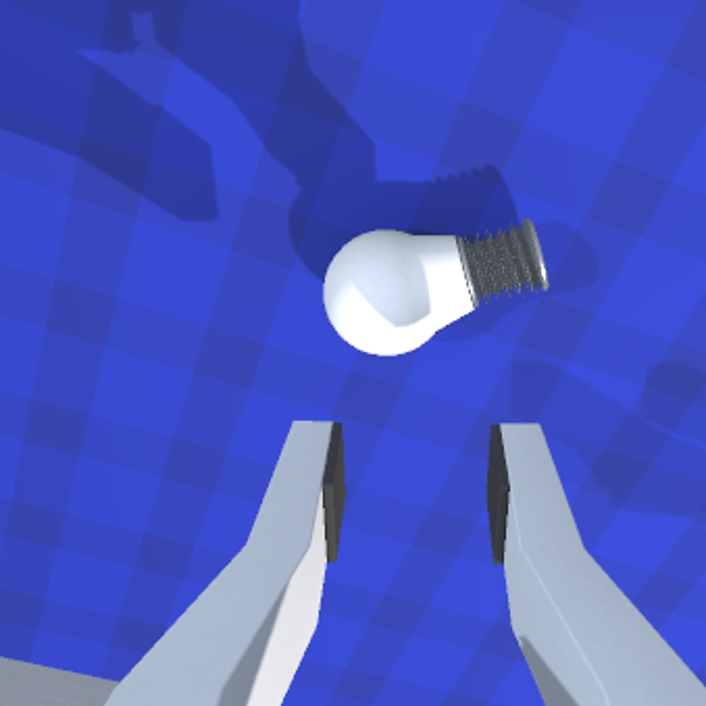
Input: Along the tool's pointing axis, how far past the tip is the bulb seen at x=423, y=284? (in cm) Digits only.
Output: 3.5
Input: distance from camera to the spot at pixel x=38, y=527? (in cm) Digits only.
Output: 20.5
Input: Which direction and how far sideways to align the fingertips with the spot at pixel x=38, y=527? (in cm)
Output: left by 11.1
